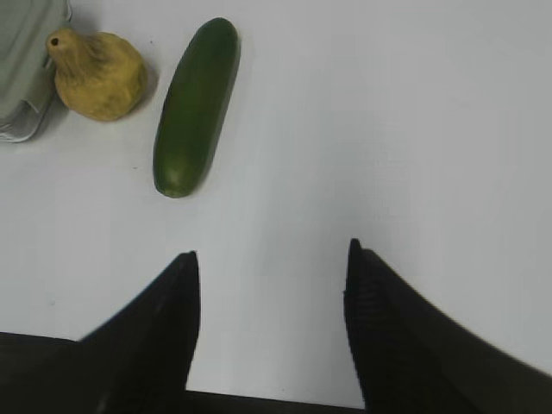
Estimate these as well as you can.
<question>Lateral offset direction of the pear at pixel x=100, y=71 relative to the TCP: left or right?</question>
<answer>left</answer>
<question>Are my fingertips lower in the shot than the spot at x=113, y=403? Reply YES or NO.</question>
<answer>NO</answer>
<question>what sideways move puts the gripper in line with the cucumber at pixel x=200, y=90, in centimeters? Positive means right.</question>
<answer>-5.7</answer>
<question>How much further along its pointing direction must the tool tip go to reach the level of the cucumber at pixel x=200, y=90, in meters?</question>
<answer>0.265</answer>
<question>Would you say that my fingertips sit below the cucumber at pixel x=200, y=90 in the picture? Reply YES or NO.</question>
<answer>YES</answer>
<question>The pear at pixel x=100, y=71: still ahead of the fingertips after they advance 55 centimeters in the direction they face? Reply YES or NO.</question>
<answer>NO</answer>
